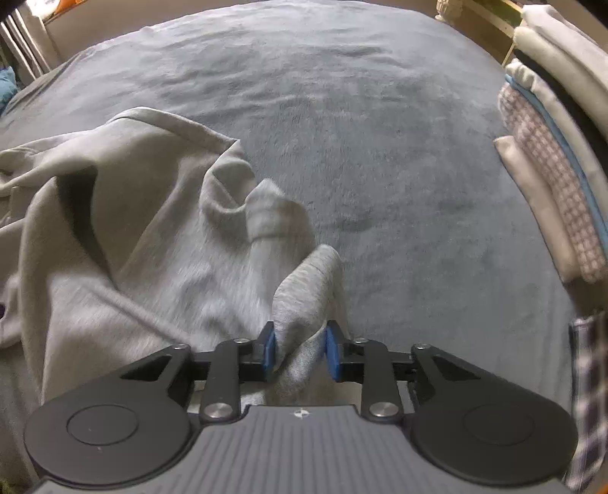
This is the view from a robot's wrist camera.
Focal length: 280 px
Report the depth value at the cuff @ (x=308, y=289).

14cm

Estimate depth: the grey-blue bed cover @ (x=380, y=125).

32cm

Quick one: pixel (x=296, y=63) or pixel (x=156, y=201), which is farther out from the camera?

Pixel (x=296, y=63)

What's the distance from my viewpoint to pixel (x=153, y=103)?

33cm

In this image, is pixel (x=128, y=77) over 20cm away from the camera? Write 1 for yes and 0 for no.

1

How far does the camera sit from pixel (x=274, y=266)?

17cm

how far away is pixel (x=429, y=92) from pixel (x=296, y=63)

22cm

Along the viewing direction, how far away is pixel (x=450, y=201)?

29cm

